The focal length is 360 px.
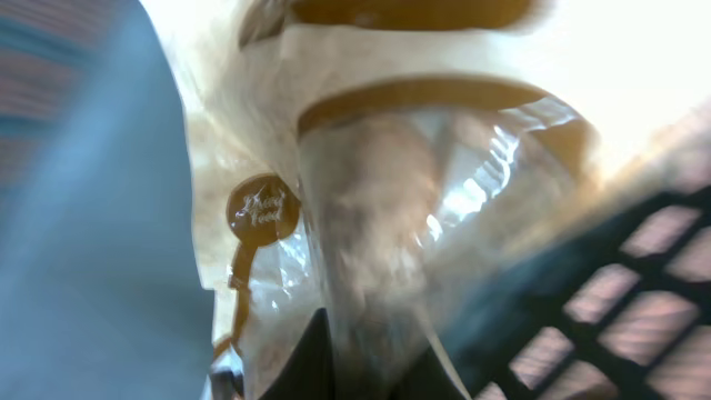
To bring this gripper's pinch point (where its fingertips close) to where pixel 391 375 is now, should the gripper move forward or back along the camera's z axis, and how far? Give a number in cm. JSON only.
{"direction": "back", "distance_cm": 3.0}

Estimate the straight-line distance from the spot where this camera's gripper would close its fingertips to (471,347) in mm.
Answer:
90

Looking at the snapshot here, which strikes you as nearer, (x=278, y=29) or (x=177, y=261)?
(x=278, y=29)

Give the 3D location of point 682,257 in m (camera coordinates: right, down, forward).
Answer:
(0.132, 0.023, 0.145)

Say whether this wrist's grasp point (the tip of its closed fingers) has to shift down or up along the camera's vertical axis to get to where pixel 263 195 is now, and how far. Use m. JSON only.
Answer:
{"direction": "up", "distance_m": 0.037}

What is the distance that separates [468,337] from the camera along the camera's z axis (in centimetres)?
16.2

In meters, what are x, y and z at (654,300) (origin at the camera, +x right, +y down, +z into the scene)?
(0.121, 0.040, 0.146)

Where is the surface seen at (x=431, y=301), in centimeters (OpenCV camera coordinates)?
(3.3, 4.4, 15.9)

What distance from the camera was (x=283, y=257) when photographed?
156 millimetres

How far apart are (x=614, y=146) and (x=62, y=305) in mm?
282

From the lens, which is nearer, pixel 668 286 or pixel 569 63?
pixel 668 286

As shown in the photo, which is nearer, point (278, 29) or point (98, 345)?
point (278, 29)

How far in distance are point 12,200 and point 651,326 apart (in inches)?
11.45

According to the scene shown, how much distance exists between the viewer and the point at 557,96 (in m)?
0.170

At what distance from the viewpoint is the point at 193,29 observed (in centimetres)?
15.6

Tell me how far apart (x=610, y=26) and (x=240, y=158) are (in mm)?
181

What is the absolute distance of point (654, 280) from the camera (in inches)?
5.77

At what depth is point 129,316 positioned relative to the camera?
0.604ft

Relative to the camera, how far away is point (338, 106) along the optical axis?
162 mm

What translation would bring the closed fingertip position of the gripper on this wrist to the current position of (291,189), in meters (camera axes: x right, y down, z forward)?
(-0.028, -0.039, 0.064)

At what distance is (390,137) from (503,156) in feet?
0.179

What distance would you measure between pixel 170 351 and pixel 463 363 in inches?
5.85

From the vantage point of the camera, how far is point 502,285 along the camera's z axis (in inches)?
6.33

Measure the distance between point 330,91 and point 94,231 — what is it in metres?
0.133

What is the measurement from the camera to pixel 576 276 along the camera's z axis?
15.4 cm
